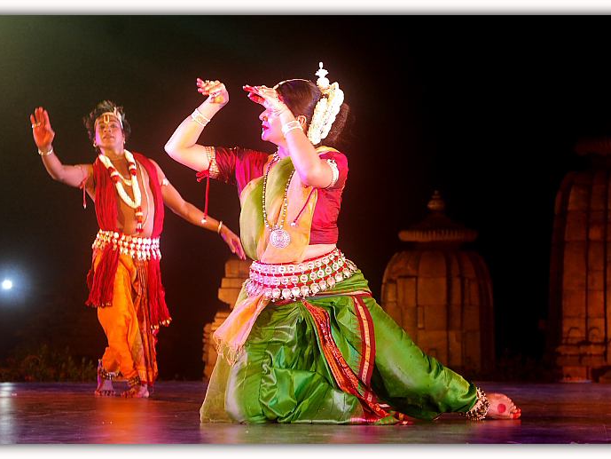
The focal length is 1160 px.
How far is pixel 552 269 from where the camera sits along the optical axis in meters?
7.07

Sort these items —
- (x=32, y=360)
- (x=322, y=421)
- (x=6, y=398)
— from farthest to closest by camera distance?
(x=32, y=360) → (x=6, y=398) → (x=322, y=421)

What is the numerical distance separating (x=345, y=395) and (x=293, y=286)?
0.46 metres

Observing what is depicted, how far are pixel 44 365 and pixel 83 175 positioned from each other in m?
1.56

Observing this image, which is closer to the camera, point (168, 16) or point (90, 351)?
point (168, 16)

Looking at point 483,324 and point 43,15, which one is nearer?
point 43,15

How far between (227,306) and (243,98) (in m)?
1.59

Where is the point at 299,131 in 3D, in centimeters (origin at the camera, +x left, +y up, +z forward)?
(2, 36, 430)

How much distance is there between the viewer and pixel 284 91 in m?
4.50

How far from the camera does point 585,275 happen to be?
6.95m

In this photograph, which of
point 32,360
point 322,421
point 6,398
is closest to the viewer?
point 322,421

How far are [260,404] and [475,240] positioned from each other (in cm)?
299

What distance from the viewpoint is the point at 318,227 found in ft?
14.6

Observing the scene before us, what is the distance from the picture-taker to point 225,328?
438cm

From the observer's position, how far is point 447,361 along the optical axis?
6993 millimetres

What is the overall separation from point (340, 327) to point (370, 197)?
2.49 m

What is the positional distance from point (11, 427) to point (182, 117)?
243 cm

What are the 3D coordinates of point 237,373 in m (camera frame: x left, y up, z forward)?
(0.25, -0.54, 4.32)

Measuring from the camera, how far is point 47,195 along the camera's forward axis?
6437 mm

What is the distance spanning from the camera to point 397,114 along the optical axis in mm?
6367

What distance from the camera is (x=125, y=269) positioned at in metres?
5.76

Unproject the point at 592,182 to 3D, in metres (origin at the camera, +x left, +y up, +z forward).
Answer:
(-1.74, 0.28, 6.97)

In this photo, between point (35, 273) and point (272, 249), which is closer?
point (272, 249)
